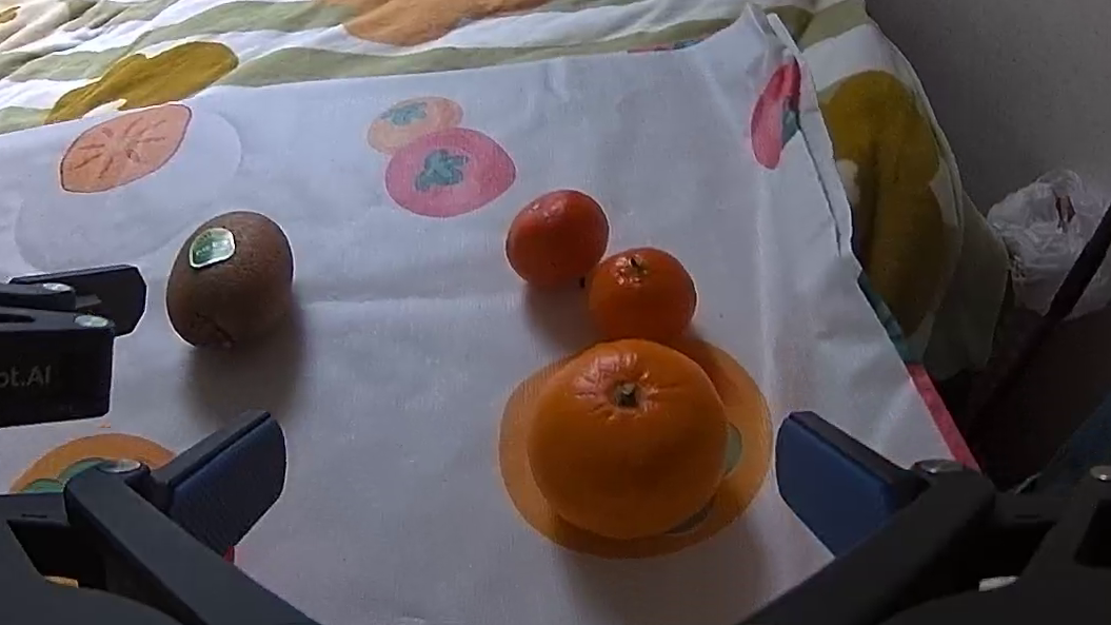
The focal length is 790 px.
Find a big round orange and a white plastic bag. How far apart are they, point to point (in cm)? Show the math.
Big round orange: at (629, 429), depth ≈ 20.4 cm
White plastic bag: at (1044, 225), depth ≈ 66.1 cm
Difference in the image plane ≈ 49.4 cm
Depth difference = 66.1 - 20.4 = 45.7 cm
Distance = √(difference in the image plane² + depth difference²) = √(49.4² + 45.7²) = 67.3 cm
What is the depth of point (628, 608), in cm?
20.5
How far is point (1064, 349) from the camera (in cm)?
71.9
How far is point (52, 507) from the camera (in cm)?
7.8
